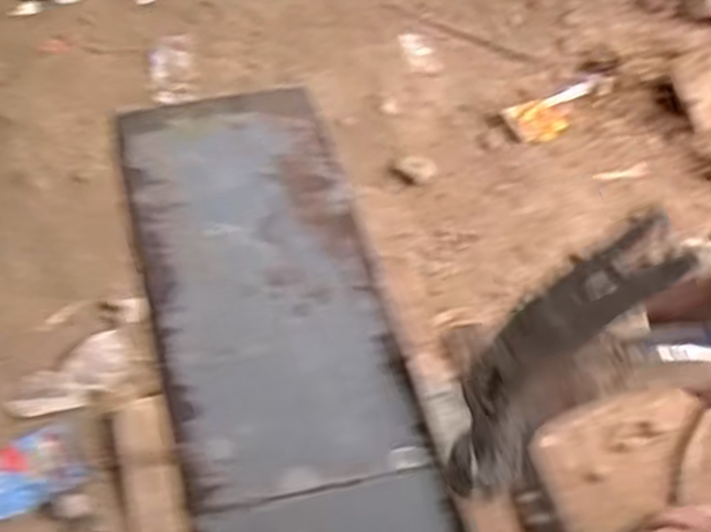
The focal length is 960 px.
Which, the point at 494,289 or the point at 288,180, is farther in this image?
the point at 494,289

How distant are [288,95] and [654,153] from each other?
24.62 inches

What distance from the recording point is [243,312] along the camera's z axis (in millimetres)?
585

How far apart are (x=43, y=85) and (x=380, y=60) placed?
43.9 cm

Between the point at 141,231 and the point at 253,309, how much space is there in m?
0.094

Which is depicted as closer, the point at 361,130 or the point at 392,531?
the point at 392,531

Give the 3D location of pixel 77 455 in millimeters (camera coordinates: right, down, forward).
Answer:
(-280, 192, 952)

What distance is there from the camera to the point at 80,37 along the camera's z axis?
127.2 cm

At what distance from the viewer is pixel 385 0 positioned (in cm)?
131.2

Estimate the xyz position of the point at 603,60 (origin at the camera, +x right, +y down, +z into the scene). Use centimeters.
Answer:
(31.6, -26.4, 124.3)

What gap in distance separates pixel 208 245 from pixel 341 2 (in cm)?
78.7

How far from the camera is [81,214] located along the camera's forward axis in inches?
43.87

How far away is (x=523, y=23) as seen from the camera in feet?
4.248

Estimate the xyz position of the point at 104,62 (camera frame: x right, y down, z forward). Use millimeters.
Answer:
(-333, -271, 1245)

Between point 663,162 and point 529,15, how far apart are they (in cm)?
29.5

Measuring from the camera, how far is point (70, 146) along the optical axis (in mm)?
1162

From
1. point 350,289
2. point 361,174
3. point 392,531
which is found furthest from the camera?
point 361,174

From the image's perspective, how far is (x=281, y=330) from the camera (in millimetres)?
580

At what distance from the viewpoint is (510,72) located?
124.5cm

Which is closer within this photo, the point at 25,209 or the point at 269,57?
the point at 25,209

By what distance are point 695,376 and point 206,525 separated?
0.267m

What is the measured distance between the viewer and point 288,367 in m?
0.567

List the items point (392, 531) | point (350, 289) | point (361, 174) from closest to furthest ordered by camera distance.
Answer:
point (392, 531) → point (350, 289) → point (361, 174)
